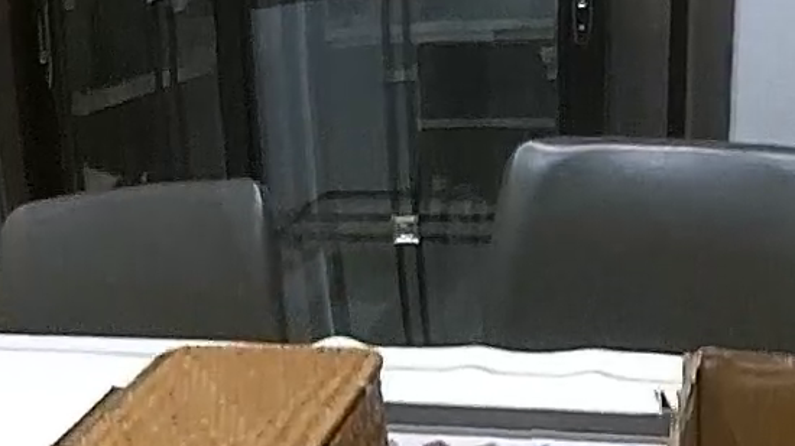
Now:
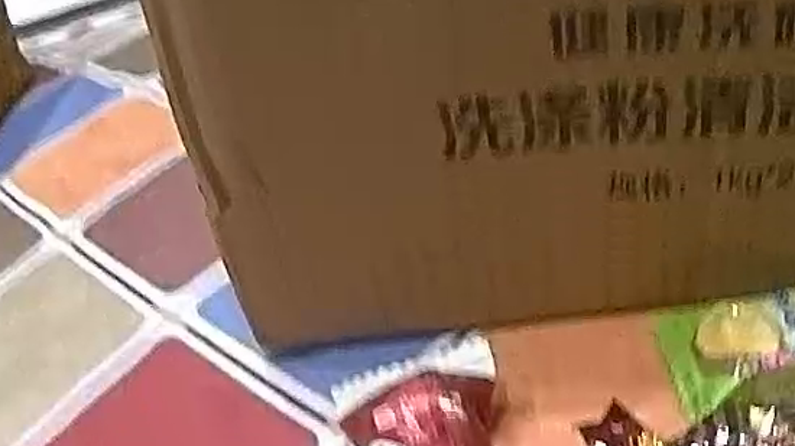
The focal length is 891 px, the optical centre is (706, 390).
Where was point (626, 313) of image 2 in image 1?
out of view
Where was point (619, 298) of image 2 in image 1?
out of view
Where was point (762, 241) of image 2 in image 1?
out of view
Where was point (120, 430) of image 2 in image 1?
out of view
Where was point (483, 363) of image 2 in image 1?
out of view
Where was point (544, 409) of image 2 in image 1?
out of view
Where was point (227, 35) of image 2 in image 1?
out of view
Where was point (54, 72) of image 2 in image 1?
out of view
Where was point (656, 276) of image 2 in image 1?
out of view
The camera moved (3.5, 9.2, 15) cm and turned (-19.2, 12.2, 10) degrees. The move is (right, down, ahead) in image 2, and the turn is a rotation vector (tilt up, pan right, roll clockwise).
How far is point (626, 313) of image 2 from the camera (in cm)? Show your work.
In image 1: out of view, so can't triangulate
Estimated depth ≈ 20.2 cm
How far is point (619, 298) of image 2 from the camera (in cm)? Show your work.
In image 1: out of view, so can't triangulate
Estimated depth ≈ 19.6 cm
